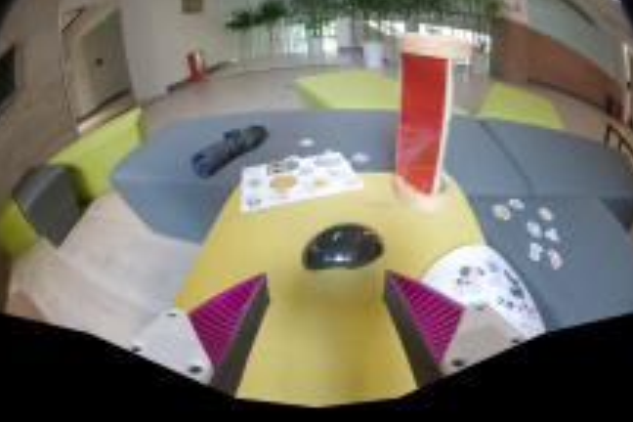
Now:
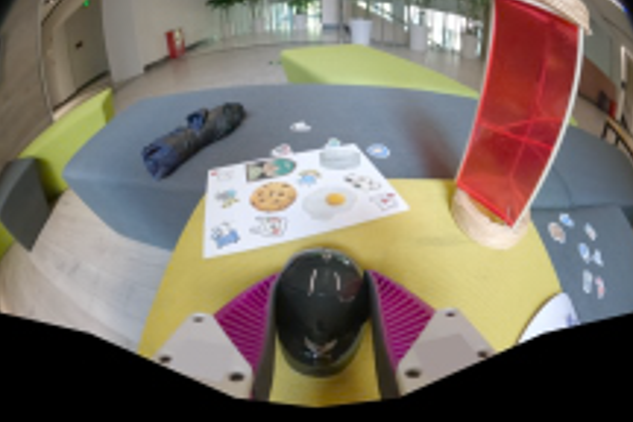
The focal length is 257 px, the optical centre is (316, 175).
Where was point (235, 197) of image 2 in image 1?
[260, 182]
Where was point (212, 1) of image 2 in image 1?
[230, 24]
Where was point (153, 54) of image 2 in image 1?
[176, 75]
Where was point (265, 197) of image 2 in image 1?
[278, 182]
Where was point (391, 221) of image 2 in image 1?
[350, 193]
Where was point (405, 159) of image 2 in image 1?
[379, 163]
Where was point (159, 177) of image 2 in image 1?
[204, 176]
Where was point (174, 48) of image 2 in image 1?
[195, 70]
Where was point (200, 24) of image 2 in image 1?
[220, 47]
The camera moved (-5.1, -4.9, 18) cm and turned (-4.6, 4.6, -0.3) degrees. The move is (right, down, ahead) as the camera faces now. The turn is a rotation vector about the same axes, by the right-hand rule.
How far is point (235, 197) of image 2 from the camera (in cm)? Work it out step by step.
Match in image 1: (260, 182)
Lens distortion: small
Without the rotation = (260, 182) rotated by (4.6, -4.6, 0.3) degrees = (238, 161)
Shift in y = 161 - 197 = -36 px
Pixels from centre = 161 - 175 = -14 px
Depth = (focal length * move down - pixels from centre * move ahead) / shift = (257 * (-4.9) - (-14) * 18) / (-36) = (-1259.3 - (-252)) / (-36) = -1007.3 / (-36) = 28.0 cm
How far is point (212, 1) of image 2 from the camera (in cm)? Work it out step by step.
Match in image 1: (230, 24)
Lens distortion: too large to triangulate
Depth by eye ≈ 463.8 cm
